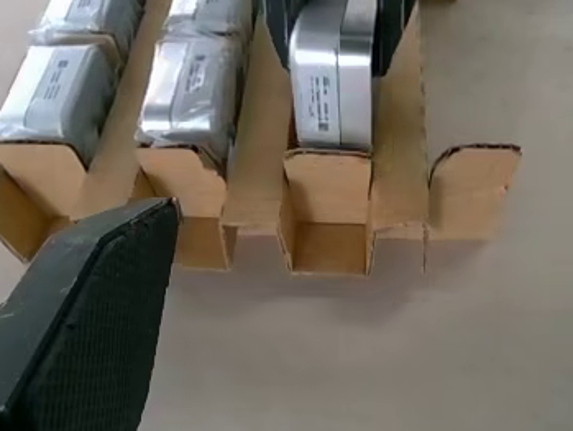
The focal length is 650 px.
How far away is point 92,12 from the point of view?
23.0cm

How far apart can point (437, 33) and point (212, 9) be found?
103 millimetres

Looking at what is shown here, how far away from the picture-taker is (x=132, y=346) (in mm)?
84

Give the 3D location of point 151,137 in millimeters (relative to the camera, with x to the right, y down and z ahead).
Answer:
(-40, -23, 197)

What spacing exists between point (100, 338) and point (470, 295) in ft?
0.49

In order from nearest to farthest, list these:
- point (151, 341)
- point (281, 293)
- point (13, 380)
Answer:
point (13, 380), point (151, 341), point (281, 293)

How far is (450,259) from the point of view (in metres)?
0.21

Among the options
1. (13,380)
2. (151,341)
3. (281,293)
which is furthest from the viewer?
(281,293)

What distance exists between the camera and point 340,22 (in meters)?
0.17

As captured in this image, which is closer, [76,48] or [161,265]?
[161,265]

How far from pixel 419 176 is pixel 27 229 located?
0.425 feet

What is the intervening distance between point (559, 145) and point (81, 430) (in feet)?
0.69

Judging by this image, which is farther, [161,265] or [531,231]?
[531,231]

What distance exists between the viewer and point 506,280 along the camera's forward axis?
0.20 metres

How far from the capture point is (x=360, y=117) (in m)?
0.18

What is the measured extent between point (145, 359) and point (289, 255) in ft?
0.39

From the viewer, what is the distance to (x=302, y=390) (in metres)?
0.19

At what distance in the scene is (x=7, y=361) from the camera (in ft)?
0.21

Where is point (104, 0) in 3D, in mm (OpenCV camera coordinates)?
(-65, -77, 234)

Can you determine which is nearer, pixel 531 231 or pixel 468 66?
pixel 531 231

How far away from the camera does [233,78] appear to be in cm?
21.5

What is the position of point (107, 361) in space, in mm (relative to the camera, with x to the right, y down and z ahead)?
(-20, 16, 76)

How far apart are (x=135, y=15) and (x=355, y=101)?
0.363 feet
